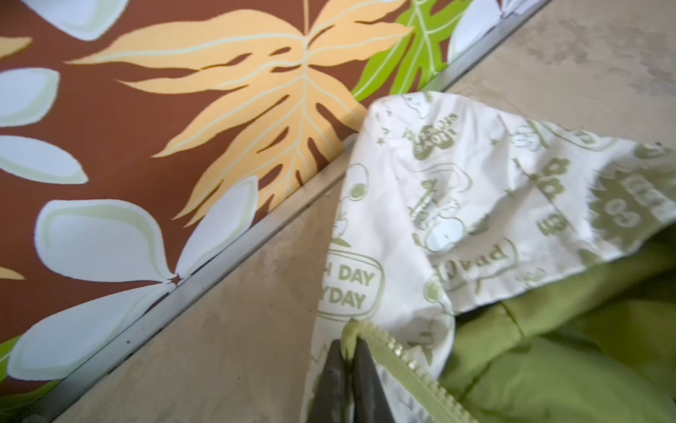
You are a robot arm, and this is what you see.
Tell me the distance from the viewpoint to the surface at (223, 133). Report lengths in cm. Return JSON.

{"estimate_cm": 20.1}

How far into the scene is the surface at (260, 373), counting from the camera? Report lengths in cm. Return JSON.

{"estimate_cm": 18.9}

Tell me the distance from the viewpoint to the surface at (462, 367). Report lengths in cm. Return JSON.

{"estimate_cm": 15.1}

